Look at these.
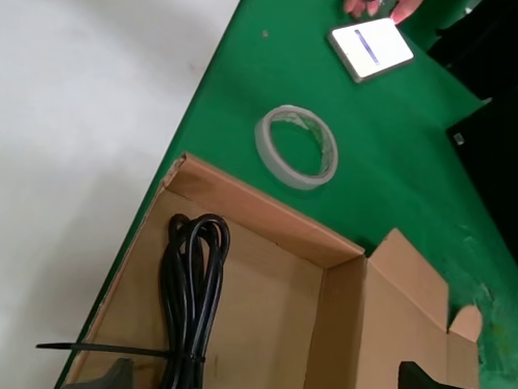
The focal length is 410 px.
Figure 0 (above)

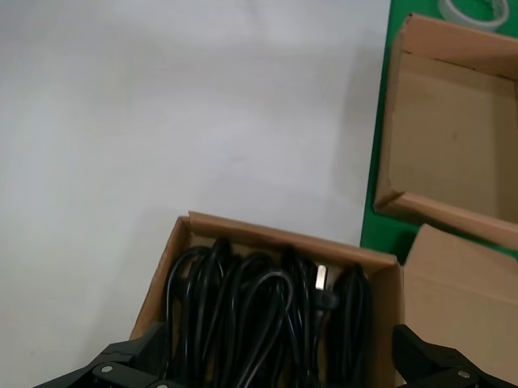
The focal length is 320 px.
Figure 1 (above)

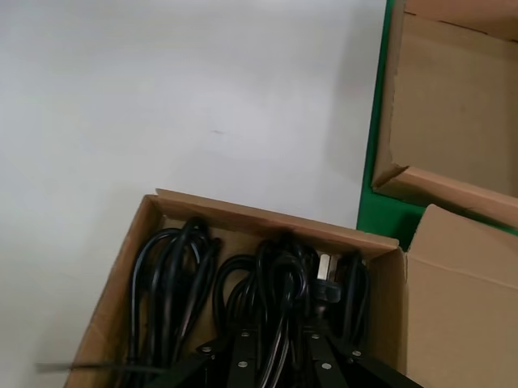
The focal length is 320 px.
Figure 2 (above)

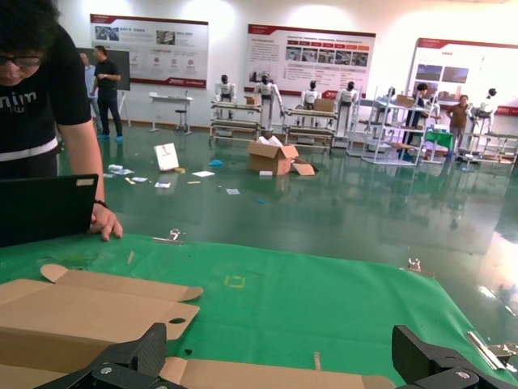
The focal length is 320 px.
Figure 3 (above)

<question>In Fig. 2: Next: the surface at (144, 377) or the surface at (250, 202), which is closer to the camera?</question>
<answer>surface at (144, 377)</answer>
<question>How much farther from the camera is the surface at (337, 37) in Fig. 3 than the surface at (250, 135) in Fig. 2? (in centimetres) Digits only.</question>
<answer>460.0</answer>
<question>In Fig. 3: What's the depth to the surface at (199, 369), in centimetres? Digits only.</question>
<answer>42.5</answer>
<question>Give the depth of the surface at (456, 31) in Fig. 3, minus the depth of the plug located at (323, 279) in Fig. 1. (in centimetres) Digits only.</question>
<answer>423.2</answer>
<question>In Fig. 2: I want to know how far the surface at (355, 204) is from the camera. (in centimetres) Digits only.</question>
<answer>29.0</answer>
